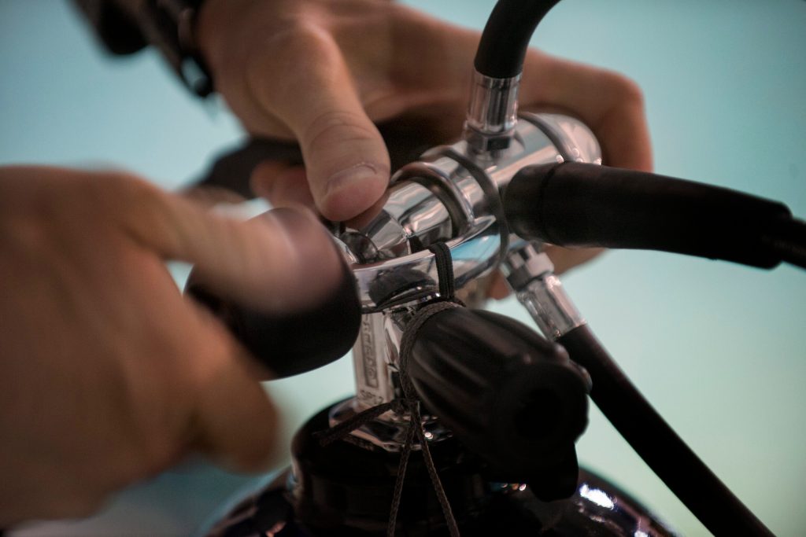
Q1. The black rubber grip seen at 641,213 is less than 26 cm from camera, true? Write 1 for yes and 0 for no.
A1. 0

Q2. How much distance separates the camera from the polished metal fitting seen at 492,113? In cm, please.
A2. Looks like 39.2 cm.

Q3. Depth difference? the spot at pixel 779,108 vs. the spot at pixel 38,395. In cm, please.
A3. That's about 30.2 cm.

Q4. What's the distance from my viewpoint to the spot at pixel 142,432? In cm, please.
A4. That's 27.3 cm.

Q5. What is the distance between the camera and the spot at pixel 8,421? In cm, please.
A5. Somewhere near 26.5 cm.

